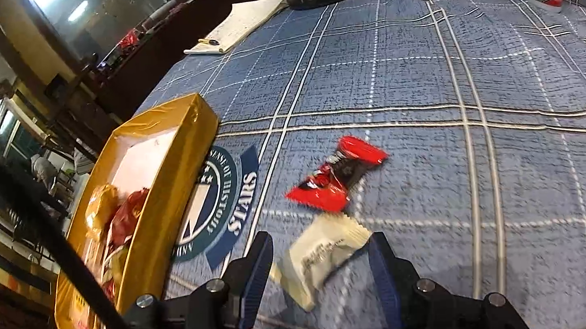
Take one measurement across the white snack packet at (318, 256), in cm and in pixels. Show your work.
Real span ≈ 2.5 cm
Edges: (297, 239), (335, 269)
Span in the image = √((335 − 297)² + (269 − 239)²) = 48 px
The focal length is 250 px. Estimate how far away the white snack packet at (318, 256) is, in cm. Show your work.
Depth = focal length × real span ÷ span in the image = 250 × 2.5 ÷ 48 = 13.0 cm
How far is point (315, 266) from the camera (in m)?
0.12
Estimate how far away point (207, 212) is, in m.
0.19
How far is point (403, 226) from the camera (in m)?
0.13
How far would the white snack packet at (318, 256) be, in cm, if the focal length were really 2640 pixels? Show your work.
Depth = focal length × real span ÷ span in the image = 2640 × 2.5 ÷ 48 = 137.5 cm
